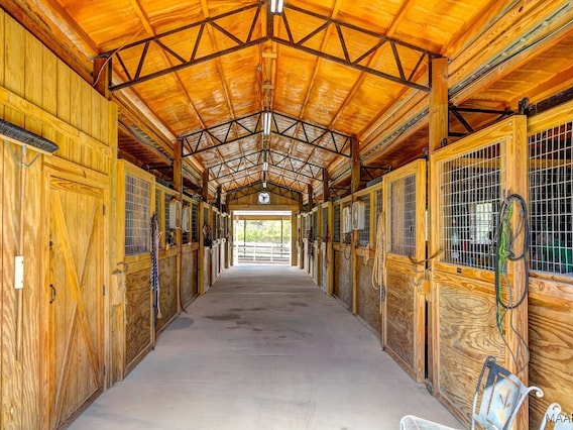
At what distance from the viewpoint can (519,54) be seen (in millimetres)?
2980

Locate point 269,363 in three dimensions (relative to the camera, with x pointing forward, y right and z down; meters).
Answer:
(4.23, -0.18, 1.62)

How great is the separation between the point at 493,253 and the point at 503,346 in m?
0.59

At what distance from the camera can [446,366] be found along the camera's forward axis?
10.5ft

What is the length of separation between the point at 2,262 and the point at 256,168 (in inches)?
450

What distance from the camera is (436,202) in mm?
3496

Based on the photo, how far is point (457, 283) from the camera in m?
3.08

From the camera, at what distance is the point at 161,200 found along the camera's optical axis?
563cm

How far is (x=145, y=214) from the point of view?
4.71 meters

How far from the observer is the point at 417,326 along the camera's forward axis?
3.75 meters

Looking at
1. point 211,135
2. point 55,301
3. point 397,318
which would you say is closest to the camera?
point 55,301

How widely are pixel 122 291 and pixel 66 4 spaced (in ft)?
8.06

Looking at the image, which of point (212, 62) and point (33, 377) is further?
point (212, 62)

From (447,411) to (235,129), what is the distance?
7001mm

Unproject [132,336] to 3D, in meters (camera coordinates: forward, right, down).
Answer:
(4.14, -1.64, 1.30)

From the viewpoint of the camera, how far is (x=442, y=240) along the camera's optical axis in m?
3.42

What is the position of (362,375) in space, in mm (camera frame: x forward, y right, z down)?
(3875, 759, 1604)

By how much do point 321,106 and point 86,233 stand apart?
4.50 m

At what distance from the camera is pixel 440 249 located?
135 inches

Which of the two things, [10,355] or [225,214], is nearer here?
[10,355]

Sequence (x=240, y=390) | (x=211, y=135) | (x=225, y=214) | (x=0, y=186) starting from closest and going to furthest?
(x=0, y=186), (x=240, y=390), (x=211, y=135), (x=225, y=214)

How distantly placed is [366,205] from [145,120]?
12.4 ft

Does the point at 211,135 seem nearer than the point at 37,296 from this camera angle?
No
